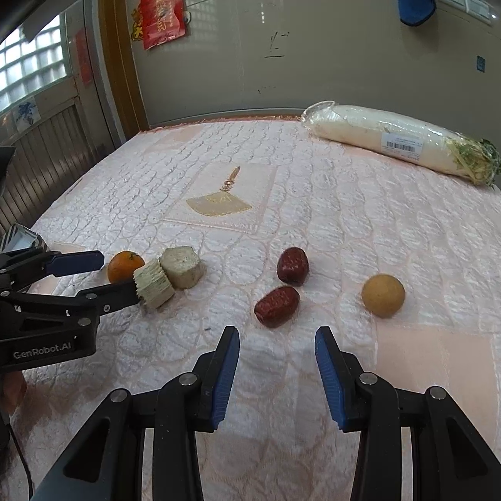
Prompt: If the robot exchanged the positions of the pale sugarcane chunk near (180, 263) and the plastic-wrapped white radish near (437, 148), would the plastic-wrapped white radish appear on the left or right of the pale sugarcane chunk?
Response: left

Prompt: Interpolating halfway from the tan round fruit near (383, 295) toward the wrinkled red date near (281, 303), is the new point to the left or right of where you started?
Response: left

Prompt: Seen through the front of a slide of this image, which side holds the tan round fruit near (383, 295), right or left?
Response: right

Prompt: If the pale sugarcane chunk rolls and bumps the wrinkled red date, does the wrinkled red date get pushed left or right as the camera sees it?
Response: right

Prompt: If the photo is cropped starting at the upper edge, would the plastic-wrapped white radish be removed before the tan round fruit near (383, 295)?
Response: yes

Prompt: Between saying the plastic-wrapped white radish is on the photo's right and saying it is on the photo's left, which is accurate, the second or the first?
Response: the first

